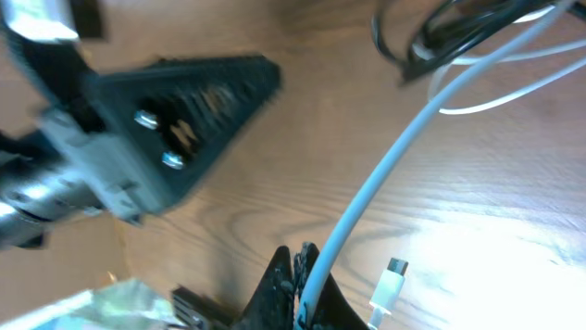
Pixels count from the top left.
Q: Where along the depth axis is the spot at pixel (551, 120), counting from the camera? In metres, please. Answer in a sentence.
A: In this image, the depth of the spot at pixel (551, 120) is roughly 0.191 m.
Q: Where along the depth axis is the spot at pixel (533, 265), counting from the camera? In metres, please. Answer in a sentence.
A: In this image, the depth of the spot at pixel (533, 265) is roughly 0.210 m.
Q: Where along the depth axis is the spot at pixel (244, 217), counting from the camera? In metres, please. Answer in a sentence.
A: In this image, the depth of the spot at pixel (244, 217) is roughly 0.439 m.
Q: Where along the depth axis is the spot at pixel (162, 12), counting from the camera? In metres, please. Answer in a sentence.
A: In this image, the depth of the spot at pixel (162, 12) is roughly 0.506 m.
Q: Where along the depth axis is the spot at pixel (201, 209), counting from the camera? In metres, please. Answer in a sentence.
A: In this image, the depth of the spot at pixel (201, 209) is roughly 0.528 m.
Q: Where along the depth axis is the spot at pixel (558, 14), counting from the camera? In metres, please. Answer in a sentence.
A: In this image, the depth of the spot at pixel (558, 14) is roughly 0.180 m.
